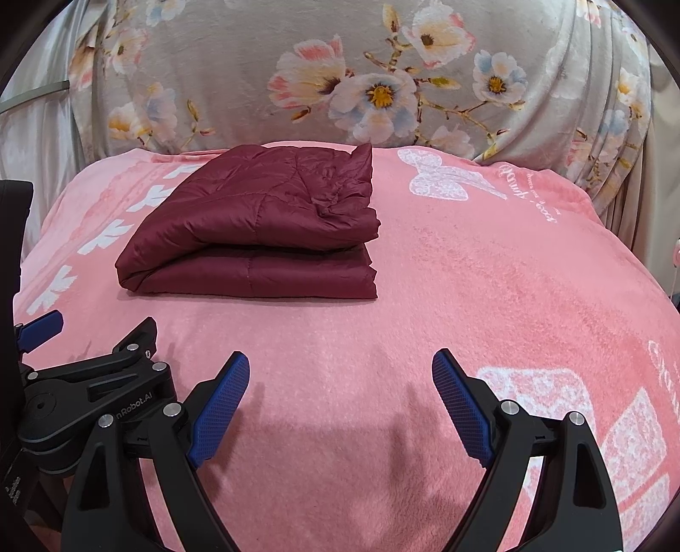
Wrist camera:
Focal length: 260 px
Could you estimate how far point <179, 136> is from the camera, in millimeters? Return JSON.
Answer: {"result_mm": 533}
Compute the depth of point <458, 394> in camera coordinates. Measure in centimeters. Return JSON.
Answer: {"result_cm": 8.5}
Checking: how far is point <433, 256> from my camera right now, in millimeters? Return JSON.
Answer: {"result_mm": 260}
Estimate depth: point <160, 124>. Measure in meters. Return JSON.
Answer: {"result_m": 0.492}
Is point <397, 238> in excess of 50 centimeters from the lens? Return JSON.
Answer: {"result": false}
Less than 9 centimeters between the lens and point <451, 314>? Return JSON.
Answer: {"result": false}
